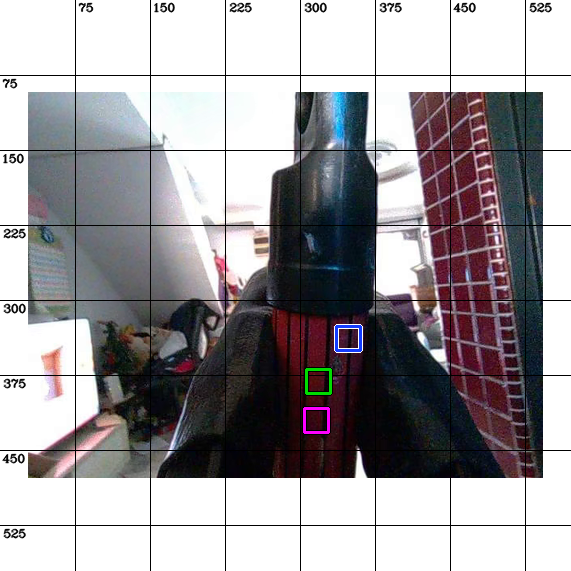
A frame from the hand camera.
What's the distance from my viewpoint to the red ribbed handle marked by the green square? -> I'd say 2.5 in.
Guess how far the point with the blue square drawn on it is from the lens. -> The point with the blue square drawn on it sits about 2.5 in away.
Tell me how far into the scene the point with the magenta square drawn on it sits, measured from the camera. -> Maybe 2.6 in.
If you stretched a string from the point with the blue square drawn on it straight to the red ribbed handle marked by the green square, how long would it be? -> My estimate is 0.4 in.
